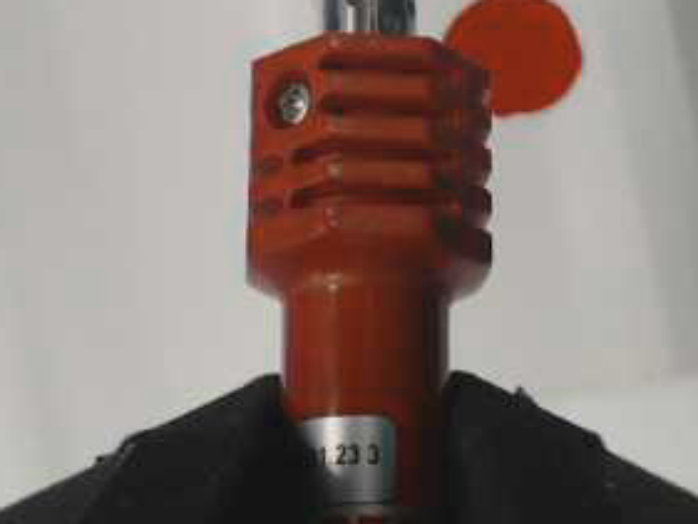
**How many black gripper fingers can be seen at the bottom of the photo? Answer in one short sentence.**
There are two black gripper fingers.

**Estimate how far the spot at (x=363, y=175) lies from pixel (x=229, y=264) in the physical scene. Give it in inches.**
About 4.3 inches, straight-line.

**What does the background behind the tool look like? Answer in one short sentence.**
The background is a plain, pale grey-white surface.

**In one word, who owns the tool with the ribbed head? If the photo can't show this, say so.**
Unknown

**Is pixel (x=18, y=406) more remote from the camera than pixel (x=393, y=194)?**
Yes.

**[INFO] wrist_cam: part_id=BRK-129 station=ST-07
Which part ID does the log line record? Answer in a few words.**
The part ID is BRK-129.

